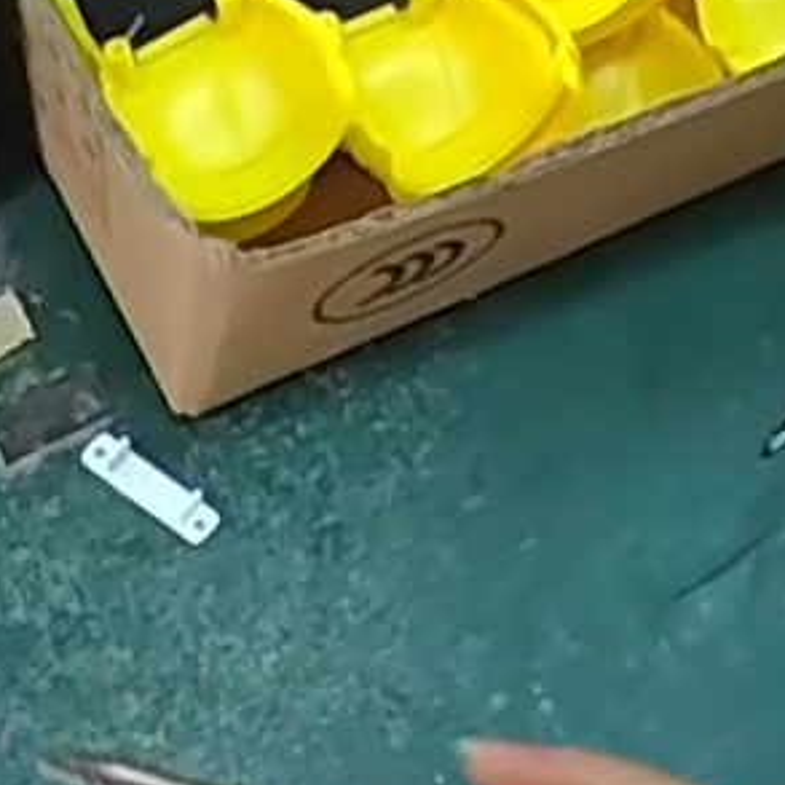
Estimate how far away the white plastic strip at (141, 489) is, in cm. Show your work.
Opposite edges: (89, 442), (213, 534)
True size ≈ 3.7 cm
Size in the image = √((213 - 89)² + (534 - 442)²) = 154 px
Focal length ≈ 1650 px
Depth = focal length · true size / size in the image = 1650 · 3.7 / 154 = 39.6 cm
